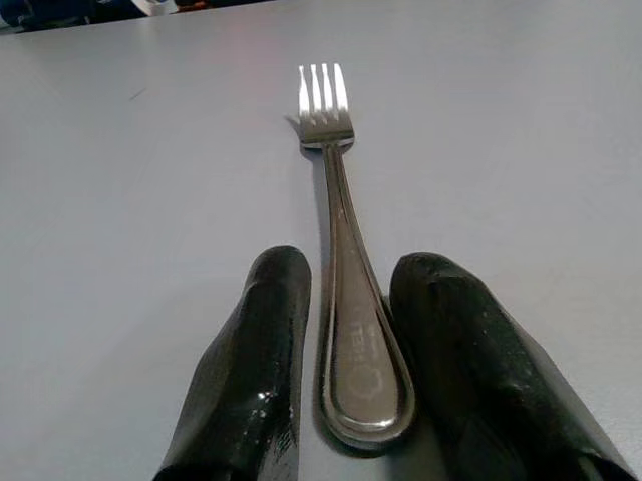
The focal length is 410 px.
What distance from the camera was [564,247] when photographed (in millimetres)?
122

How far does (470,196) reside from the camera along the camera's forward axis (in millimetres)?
142

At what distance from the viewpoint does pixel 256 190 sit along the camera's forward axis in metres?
0.159

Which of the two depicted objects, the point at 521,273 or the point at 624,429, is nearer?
the point at 624,429

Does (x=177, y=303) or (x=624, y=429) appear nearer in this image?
(x=624, y=429)

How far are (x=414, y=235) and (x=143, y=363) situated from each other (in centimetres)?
8.3

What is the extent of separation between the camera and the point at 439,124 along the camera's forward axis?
0.186m

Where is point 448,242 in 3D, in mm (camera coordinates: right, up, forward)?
(39, -2, 124)

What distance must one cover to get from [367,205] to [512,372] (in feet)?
0.287

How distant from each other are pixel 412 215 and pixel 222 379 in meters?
0.092

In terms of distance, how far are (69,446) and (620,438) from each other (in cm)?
11.1

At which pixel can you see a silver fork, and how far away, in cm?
[337,201], 13.4 cm

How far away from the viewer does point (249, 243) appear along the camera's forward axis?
13.4 cm

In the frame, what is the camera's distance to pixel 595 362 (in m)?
0.092

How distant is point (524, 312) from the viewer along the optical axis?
0.103 metres

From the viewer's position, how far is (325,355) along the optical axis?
94mm

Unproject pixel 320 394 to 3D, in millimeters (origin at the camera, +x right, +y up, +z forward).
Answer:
(0, -35, 90)

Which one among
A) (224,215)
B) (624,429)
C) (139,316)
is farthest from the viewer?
(224,215)
